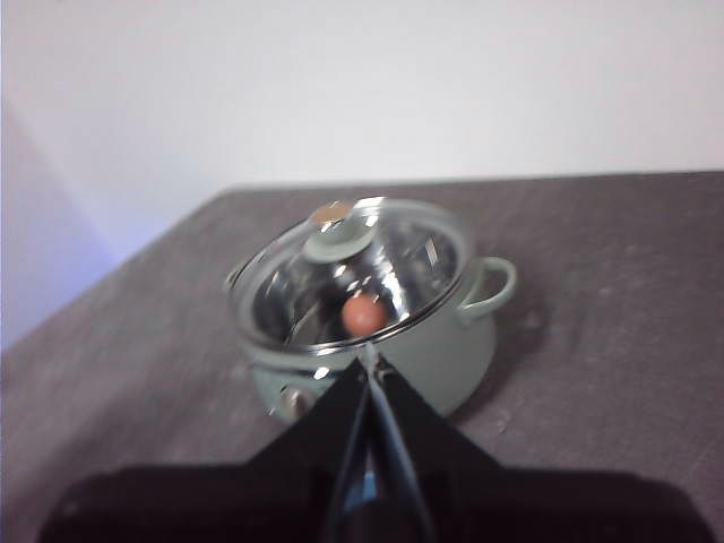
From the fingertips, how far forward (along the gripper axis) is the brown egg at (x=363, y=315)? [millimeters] Roughly 333 millimeters ahead of the tips.
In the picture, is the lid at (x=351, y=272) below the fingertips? No.
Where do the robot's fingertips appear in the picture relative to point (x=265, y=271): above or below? The robot's fingertips appear below point (x=265, y=271) in the picture.
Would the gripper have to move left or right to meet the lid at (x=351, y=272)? Left, no doubt.
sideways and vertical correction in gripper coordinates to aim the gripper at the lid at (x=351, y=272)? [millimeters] It's 21 millimeters left and 133 millimeters down in the gripper's frame.
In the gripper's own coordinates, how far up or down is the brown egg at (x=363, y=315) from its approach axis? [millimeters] Move 149 millimeters down.
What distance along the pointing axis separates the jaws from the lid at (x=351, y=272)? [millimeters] 407 millimeters ahead.
